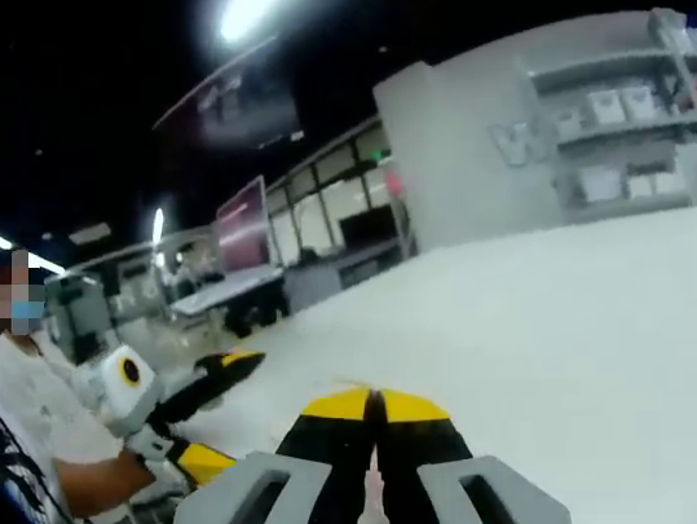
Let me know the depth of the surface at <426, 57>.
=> about 233.9 centimetres
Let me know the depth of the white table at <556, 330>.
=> about 25.7 centimetres
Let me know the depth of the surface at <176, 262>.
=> about 409.2 centimetres
